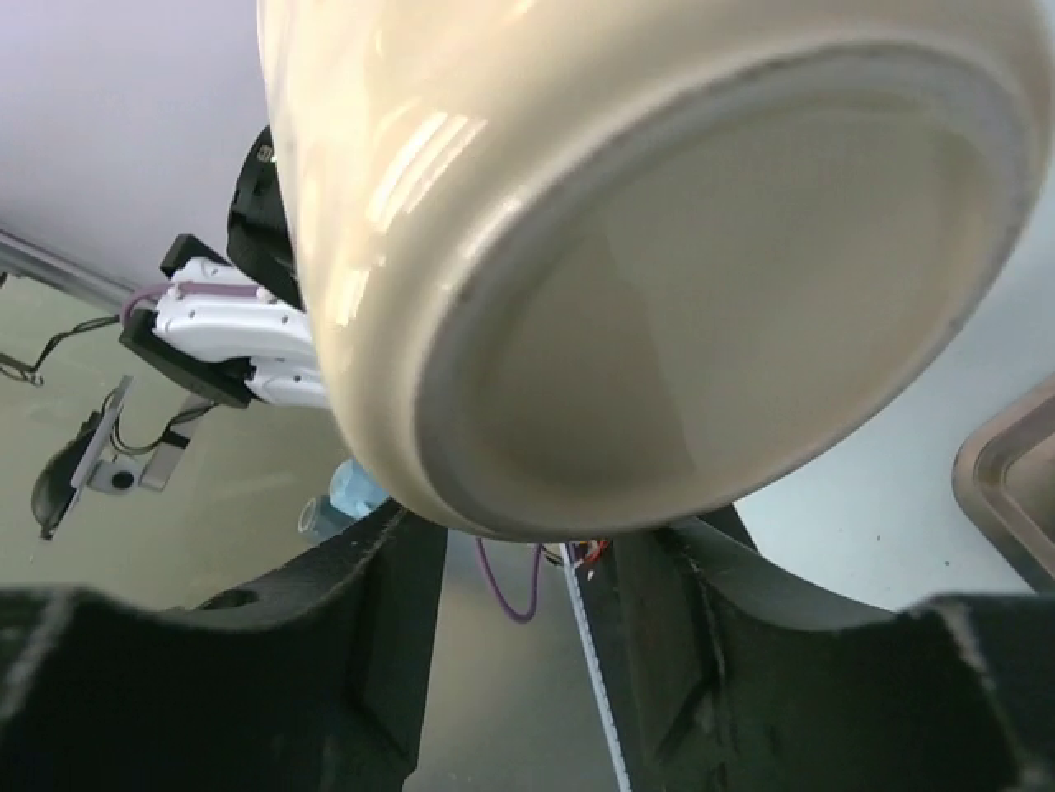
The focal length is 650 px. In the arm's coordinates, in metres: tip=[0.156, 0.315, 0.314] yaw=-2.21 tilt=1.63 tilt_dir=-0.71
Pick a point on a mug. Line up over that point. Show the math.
Mug: at (632, 248)
Where the gripper would land: (1027, 736)
Gap right in the image: about 0.069 m (measured parallel to the ground, though from here the point appears left of the landing spot)
Gap up in the image: about -0.034 m (measured parallel to the ground, though from here the point appears above the landing spot)
Image right, in the arm's axes = (cos(yaw), sin(yaw)) = (cos(-2.21), sin(-2.21)) = (-0.597, -0.803)
Image up, in the arm's axes = (-sin(yaw), cos(yaw)) = (0.803, -0.597)
Move = gap right * image right + gap up * image up = 0.069 * (-0.597, -0.803) + (-0.034) * (0.803, -0.597) = (-0.068, -0.035) m
Goal = tip + move = (0.156, 0.315) + (-0.068, -0.035) = (0.088, 0.280) m
Length of the move = sqrt((-0.068)^2 + (-0.035)^2) = 0.076 m
Already lined up (within 0.02 m)? 0.076 >= 0.02, so no
